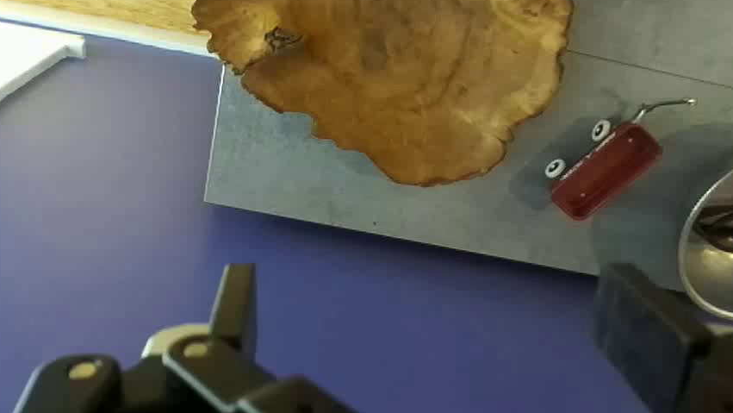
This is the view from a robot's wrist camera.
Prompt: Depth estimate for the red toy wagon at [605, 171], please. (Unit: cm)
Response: The z-distance from the camera to the red toy wagon at [605, 171] is 61.5 centimetres.

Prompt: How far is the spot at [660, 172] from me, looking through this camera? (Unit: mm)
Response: The spot at [660, 172] lies at roughly 662 millimetres from the camera.

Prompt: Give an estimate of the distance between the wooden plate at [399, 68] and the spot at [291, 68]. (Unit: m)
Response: The 3D distance between the wooden plate at [399, 68] and the spot at [291, 68] comes to 0.100 metres.

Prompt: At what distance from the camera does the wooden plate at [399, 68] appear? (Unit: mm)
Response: From where the picture was taken, the wooden plate at [399, 68] is about 579 millimetres away.

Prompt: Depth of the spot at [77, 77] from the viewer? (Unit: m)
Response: The depth of the spot at [77, 77] is 0.964 metres.

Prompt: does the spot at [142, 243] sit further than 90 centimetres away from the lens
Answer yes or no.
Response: No

